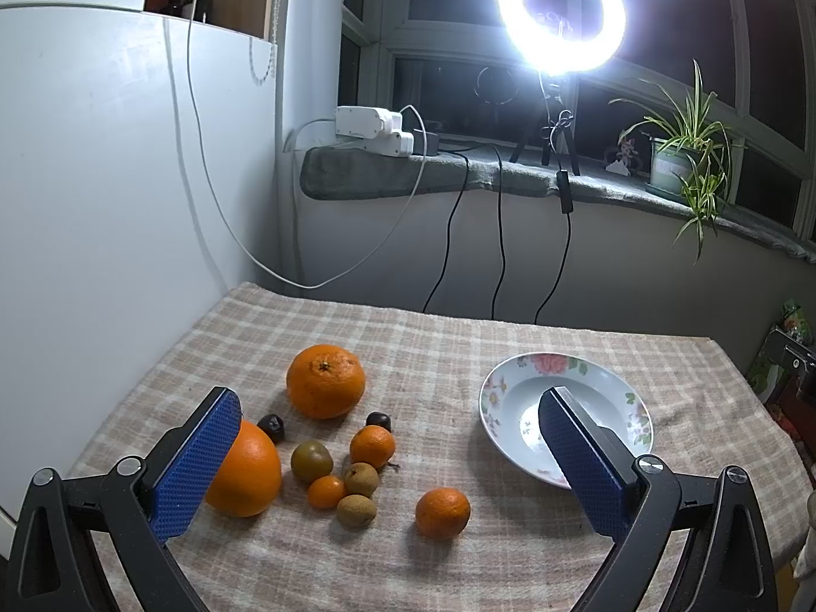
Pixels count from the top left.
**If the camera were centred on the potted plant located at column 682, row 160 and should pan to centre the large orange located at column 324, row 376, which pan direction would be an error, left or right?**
right

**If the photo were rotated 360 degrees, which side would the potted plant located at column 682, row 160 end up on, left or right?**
right

